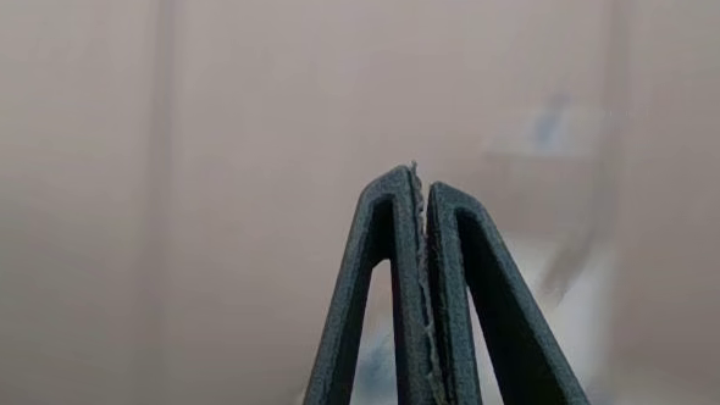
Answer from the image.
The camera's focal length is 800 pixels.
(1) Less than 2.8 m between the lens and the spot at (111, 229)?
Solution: yes
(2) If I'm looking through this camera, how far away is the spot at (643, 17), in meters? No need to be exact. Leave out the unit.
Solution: 1.7
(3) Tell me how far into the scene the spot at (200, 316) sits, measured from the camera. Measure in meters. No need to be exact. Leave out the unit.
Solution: 1.6
